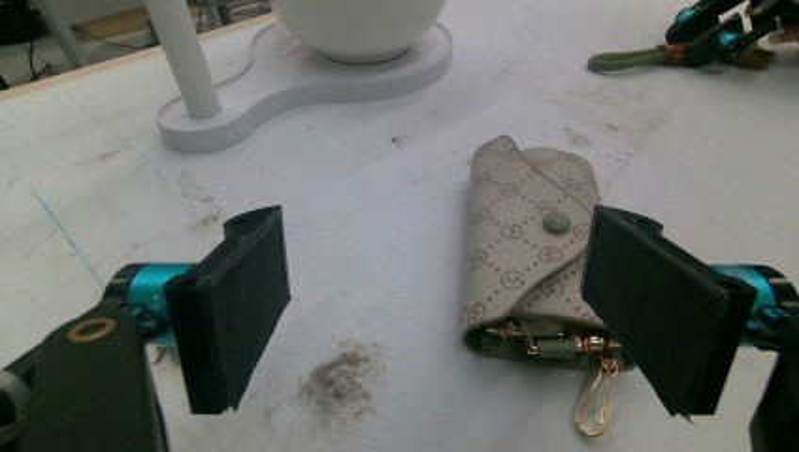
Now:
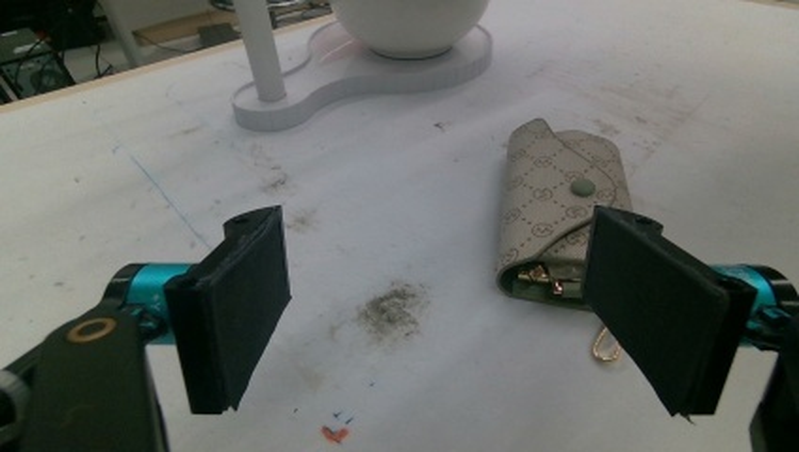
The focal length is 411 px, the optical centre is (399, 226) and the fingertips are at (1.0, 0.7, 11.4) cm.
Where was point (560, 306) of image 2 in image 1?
[536, 364]
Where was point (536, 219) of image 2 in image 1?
[505, 265]
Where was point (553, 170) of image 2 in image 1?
[522, 200]
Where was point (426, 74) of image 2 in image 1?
[382, 80]
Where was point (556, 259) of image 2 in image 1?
[530, 314]
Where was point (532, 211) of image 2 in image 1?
[500, 254]
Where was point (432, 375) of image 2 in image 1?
out of view
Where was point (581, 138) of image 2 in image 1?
[551, 157]
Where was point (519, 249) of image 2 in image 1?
[486, 305]
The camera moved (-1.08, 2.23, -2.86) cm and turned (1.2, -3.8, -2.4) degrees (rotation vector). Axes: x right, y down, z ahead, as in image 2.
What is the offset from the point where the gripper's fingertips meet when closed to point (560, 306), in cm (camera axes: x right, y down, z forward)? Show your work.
Match in image 1: (536, 364)
Lens distortion: small
Corrected for the turn = (536, 364) rotated by (-1.2, 3.8, 2.4) degrees = (562, 384)
Parallax in y = 384 - 306 = 78 px
Pixels from centre = 384 - 226 = 158 px
Depth = (focal length * move down - pixels from centre * move ahead) / parallax = (411 * 2.23 - 158 * (-2.86)) / 78 = (916.53 - (-451.88)) / 78 = 1368.41 / 78 = 17.5 cm
Right of the camera = (x - centre x) * depth / focal length = (560 - 399) * 17.5 / 411 = 6.9 cm
Down from the camera = (y - centre y) * depth / focal length = (306 - 226) * 17.5 / 411 = 3.4 cm
Offset = (right, down, depth) - fingertips = (6.9, 3.4, 17.5) - (1.0, 0.7, 11.4) = (5.9, 2.7, 6.1) cm
Would the fingertips close on that exact spot? no
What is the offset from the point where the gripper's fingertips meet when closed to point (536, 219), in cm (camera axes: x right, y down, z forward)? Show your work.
Match in image 1: (505, 265)
Lens distortion: small
Corrected for the turn = (505, 265) rotated by (-1.2, 3.8, 2.4) degrees = (533, 280)
Parallax in y = 280 - 219 = 61 px
Pixels from centre = 280 - 226 = 54 px
Depth = (focal length * move down - pixels from centre * move ahead) / parallax = (411 * 2.23 - 54 * (-2.86)) / 61 = (916.53 - (-154.44)) / 61 = 1070.97 / 61 = 17.6 cm
Right of the camera = (x - centre x) * depth / focal length = (536 - 399) * 17.6 / 411 = 5.9 cm
Down from the camera = (y - centre y) * depth / focal length = (219 - 226) * 17.6 / 411 = -0.3 cm
Offset = (right, down, depth) - fingertips = (5.9, -0.3, 17.6) - (1.0, 0.7, 11.4) = (4.9, -1.0, 6.2) cm
Would the fingertips close on that exact spot? no
